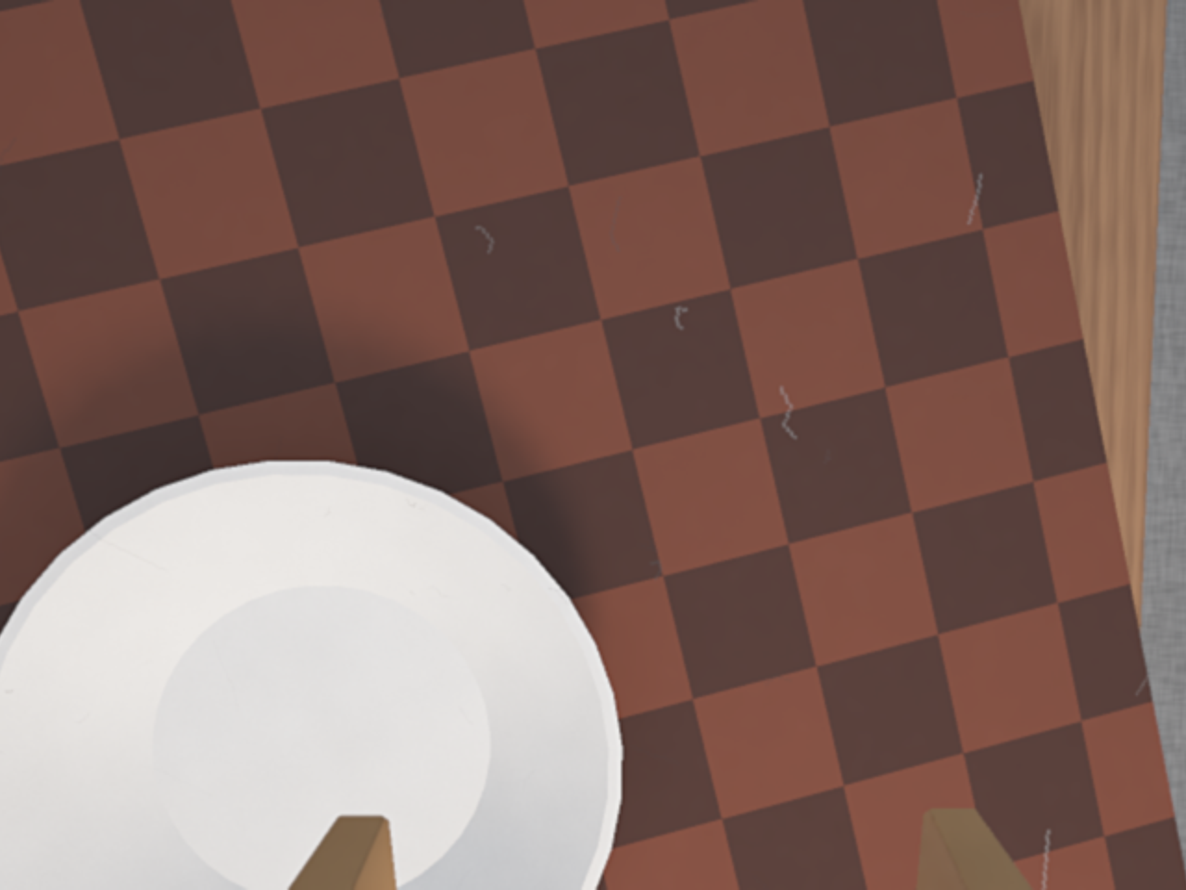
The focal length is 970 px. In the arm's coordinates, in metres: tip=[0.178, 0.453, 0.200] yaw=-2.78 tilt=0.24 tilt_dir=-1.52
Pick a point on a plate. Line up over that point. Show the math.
Plate: pixel (293, 696)
Where the gripper would land: (613, 590)
Gap right in the picture ≈ -0.078 m
Gap up in the picture ≈ -0.023 m
Picture right, in the arm's axes = (cos(yaw), sin(yaw)) = (cos(-2.78), sin(-2.78)) = (-0.935, -0.354)
Picture up, in the arm's axes = (-sin(yaw), cos(yaw)) = (0.354, -0.935)
Move = gap right · picture right + gap up · picture up = -0.078 · (-0.935, -0.354) + (-0.023) · (0.354, -0.935) = (0.065, 0.049) m
New position = tip + move = (0.178, 0.453) + (0.065, 0.049) = (0.243, 0.502) m
Distance to move = √(0.065² + 0.049²) = 0.081 m
Already lined up (within 0.02 m)? 0.081 ≥ 0.02, so no
